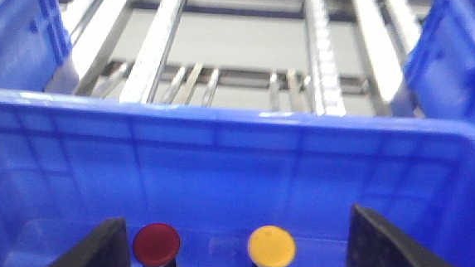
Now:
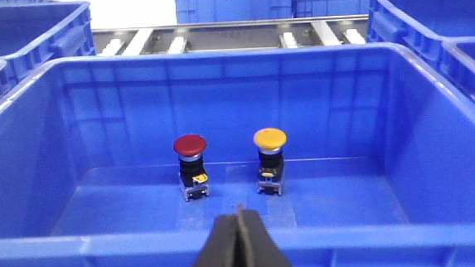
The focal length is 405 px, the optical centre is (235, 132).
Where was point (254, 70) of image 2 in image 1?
[262, 142]
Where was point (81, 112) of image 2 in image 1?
[10, 160]
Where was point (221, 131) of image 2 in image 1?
[207, 199]
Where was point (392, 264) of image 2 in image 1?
out of view
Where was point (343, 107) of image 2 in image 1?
[382, 194]
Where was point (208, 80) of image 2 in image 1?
[192, 145]
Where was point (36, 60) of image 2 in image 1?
out of view
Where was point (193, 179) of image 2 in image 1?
out of view
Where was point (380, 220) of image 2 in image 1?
out of view
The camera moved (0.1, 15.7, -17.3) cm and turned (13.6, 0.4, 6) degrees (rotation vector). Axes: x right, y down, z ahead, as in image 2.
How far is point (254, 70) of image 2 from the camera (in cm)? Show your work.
Same point in image 1: (262, 142)
Lens distortion: small
With the camera's turn undone = (262, 142) rotated by (-13.6, -0.4, -6) degrees = (266, 238)
Disparity in y = 238 − 70 = 168 px
Pixels from centre = 238 − 132 = 106 px
Depth = (focal length × move down − pixels from centre × move ahead) ÷ disparity = (405 × 15.7 − 106 × (-17.3)) ÷ 168 = (6358.5 − (-1833.8)) ÷ 168 = 8192.3 ÷ 168 = 48.8 cm
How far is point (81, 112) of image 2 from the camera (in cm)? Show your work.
Same point in image 1: (10, 160)
Lens distortion: small
With the camera's turn undone = (10, 160) rotated by (-13.6, -0.4, -6) degrees = (4, 286)
Disparity in y = 286 − 112 = 174 px
Pixels from centre = 286 − 132 = 154 px
Depth = (focal length × move down − pixels from centre × move ahead) ÷ disparity = (405 × 15.7 − 154 × (-17.3)) ÷ 174 = (6358.5 − (-2664.2)) ÷ 174 = 9022.7 ÷ 174 = 51.9 cm
